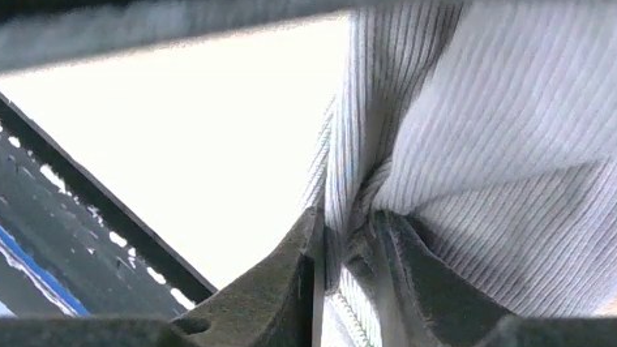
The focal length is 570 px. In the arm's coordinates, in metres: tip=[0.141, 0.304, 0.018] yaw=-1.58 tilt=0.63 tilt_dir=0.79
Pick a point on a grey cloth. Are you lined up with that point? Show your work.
Grey cloth: at (544, 121)
Spot straight below the gripper: (351, 218)
Gap right in the image ≈ 0.046 m
Gap up in the image ≈ 0.038 m
Image right, in the arm's axes = (cos(yaw), sin(yaw)) = (cos(-1.58), sin(-1.58)) = (-0.009, -1.000)
Image up, in the arm's axes = (-sin(yaw), cos(yaw)) = (1.000, -0.009)
Move = gap right × image right + gap up × image up = 0.046 × (-0.009, -1.000) + 0.038 × (1.000, -0.009) = (0.038, -0.046) m
Target = tip + move = (0.141, 0.304) + (0.038, -0.046) = (0.179, 0.258) m
Distance to move = √(0.038² + (-0.046)²) = 0.060 m
Lined up (within 0.02 m)? 0.060 ≥ 0.02, so no
